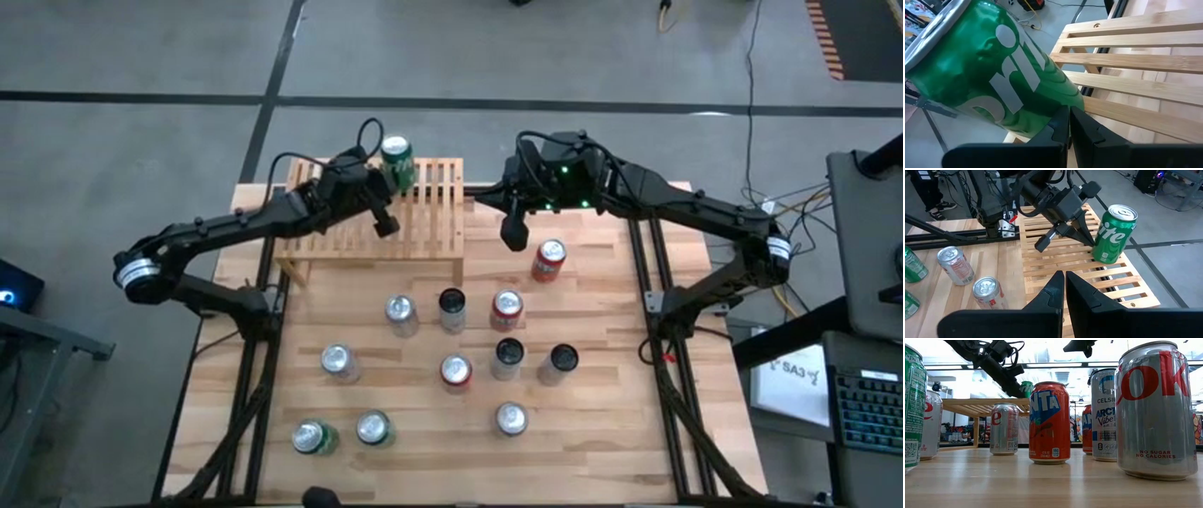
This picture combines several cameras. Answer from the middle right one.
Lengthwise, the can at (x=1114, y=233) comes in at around 13 centimetres.
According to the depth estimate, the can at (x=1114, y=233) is 29 centimetres from the camera.
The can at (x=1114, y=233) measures 6 centimetres across.
